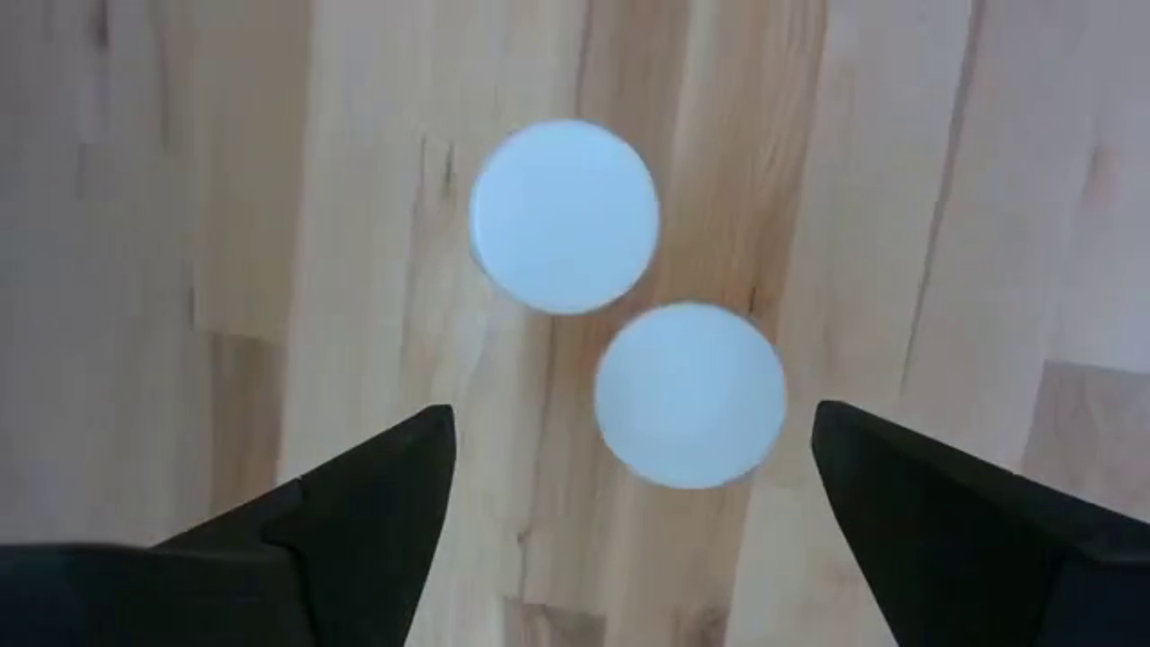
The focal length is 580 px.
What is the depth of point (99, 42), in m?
0.212
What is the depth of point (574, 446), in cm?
20.9
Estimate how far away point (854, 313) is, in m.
0.195
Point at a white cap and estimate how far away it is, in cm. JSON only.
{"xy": [565, 200], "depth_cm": 13.5}
